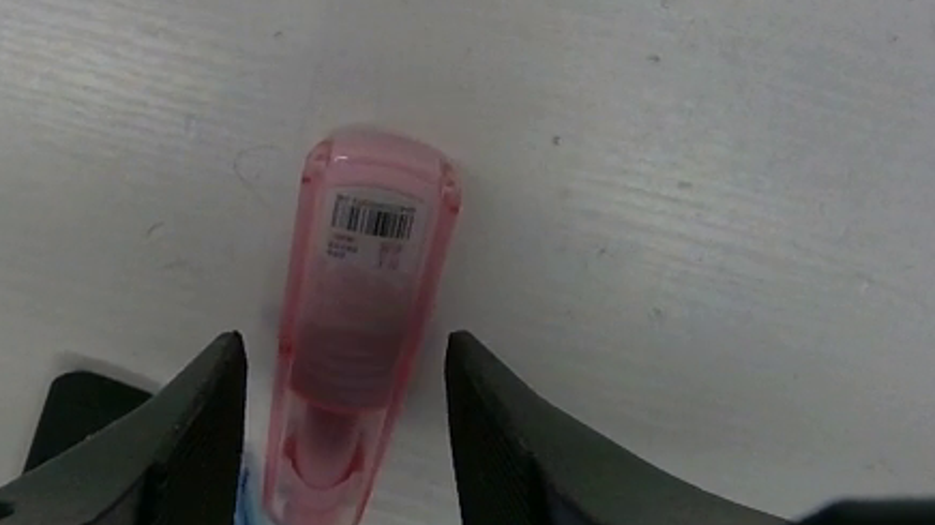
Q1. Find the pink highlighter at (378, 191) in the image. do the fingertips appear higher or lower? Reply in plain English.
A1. The fingertips are lower in the image.

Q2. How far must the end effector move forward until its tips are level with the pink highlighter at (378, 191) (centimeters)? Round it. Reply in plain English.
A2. Around 1 cm forward.

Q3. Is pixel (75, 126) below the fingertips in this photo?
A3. No.

